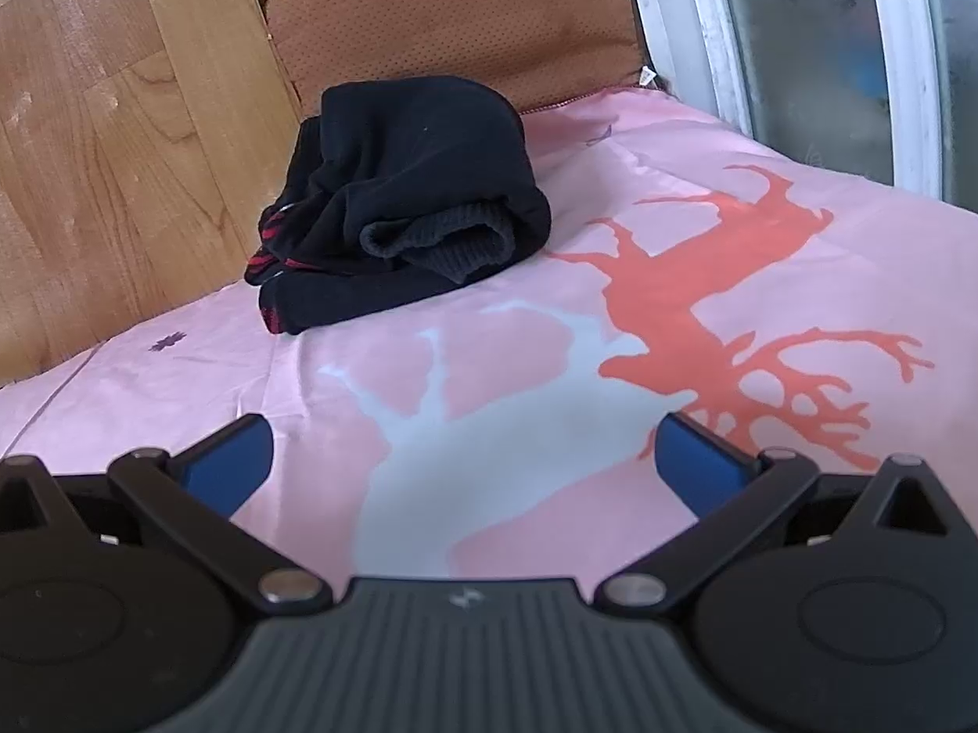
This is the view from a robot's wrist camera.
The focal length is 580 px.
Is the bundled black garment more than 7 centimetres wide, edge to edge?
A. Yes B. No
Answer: A
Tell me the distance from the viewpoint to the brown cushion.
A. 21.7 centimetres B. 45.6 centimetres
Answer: B
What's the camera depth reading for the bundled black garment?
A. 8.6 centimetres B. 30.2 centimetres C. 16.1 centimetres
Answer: B
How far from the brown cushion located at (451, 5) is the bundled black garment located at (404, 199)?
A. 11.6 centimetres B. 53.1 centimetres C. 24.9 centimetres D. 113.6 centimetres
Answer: C
